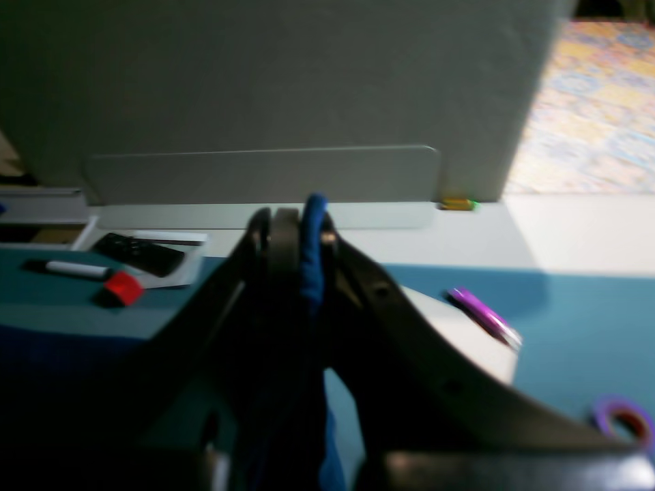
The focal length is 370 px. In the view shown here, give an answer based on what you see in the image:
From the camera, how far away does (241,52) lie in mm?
428

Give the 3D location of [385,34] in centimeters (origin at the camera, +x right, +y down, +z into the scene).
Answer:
(6.2, -23.2, 41.6)

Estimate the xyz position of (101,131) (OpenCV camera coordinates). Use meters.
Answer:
(-0.315, -0.159, 0.497)

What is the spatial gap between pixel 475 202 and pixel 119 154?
52.6 centimetres

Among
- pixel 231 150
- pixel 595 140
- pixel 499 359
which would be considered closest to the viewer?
pixel 499 359

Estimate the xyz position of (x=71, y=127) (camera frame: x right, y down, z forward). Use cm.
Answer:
(-35.7, -16.4, 49.4)

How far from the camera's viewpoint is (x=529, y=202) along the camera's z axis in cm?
56.6

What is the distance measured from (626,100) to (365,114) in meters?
0.608

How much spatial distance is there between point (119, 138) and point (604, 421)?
2.095 ft

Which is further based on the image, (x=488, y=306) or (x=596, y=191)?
(x=596, y=191)

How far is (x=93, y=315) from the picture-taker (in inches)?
17.63

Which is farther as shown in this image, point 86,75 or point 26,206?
point 26,206

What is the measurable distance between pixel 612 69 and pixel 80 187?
3.566 ft

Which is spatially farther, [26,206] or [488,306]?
[26,206]

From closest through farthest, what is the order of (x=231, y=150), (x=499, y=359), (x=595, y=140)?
(x=499, y=359), (x=231, y=150), (x=595, y=140)

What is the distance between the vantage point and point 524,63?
1.435 feet

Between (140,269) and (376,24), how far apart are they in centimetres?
42.0

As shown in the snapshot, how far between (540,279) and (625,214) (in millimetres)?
188

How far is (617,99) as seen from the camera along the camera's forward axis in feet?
2.494

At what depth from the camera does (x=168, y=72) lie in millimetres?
443

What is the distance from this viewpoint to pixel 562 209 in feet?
1.822

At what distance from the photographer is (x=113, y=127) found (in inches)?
19.42

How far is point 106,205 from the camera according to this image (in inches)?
23.11
